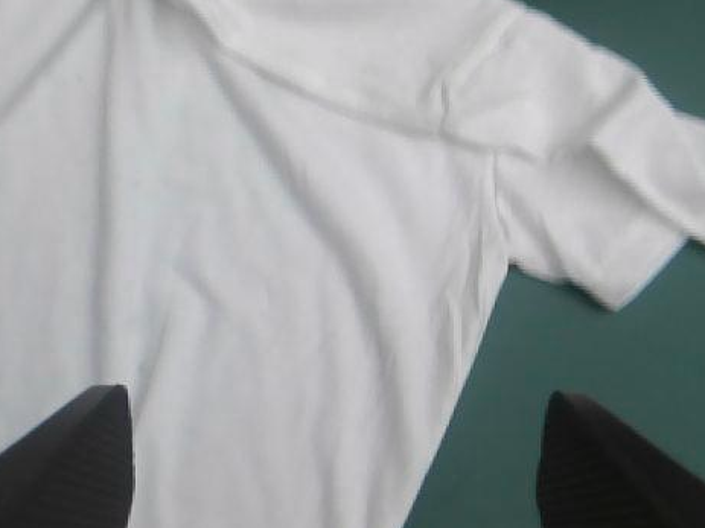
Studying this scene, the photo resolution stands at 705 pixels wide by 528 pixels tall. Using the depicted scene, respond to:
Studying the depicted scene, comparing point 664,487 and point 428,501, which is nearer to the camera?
point 664,487

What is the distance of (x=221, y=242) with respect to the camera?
1.187 ft

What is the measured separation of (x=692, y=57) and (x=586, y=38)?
2.13 inches

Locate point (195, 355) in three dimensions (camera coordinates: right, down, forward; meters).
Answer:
(-0.073, 0.043, 0.350)

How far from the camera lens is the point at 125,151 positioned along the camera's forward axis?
0.374 metres

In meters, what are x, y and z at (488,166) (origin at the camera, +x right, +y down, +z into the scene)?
(0.067, -0.048, 0.373)

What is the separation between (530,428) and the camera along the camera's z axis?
354mm

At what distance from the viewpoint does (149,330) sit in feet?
1.156

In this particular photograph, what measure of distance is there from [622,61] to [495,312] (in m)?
0.151

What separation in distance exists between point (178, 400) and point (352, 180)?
0.132 metres

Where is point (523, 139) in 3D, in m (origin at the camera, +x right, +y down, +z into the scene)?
(0.085, -0.063, 0.379)

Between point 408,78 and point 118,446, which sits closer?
point 118,446

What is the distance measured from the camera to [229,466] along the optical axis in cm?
34.2

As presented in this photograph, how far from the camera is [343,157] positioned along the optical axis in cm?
36.5

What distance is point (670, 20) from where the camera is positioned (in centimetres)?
40.2

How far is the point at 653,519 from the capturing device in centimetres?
8.7

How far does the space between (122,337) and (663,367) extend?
0.254 m

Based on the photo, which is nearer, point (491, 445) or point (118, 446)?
point (118, 446)

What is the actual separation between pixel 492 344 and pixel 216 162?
16.1 centimetres

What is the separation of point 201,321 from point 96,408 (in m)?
0.249

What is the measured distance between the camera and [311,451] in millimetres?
341
